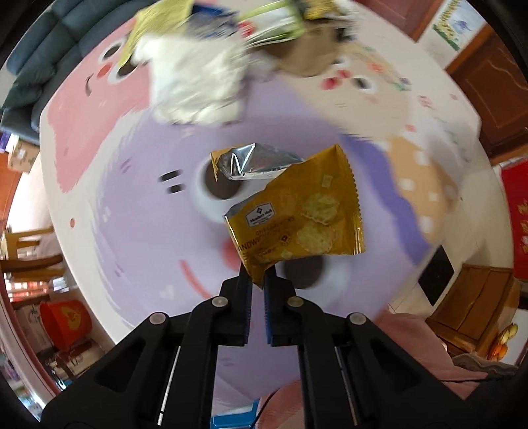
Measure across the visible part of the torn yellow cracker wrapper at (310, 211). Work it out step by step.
Physical span ≈ 5.6 cm
Edge pixels: (232, 238), (358, 195)
Span in pixels = sqrt((358 - 232)^2 + (238 - 195)^2) = 133 px
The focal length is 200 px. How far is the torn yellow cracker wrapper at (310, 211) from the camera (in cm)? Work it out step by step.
Distance from the camera = focal length * physical span / span in pixels = 200 * 5.6 / 133 = 8.4 cm
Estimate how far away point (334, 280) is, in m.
0.13
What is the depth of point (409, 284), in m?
0.13
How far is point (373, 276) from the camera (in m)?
0.13
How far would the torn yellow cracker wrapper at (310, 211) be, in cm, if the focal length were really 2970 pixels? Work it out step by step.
Distance from the camera = focal length * physical span / span in pixels = 2970 * 5.6 / 133 = 125.1 cm
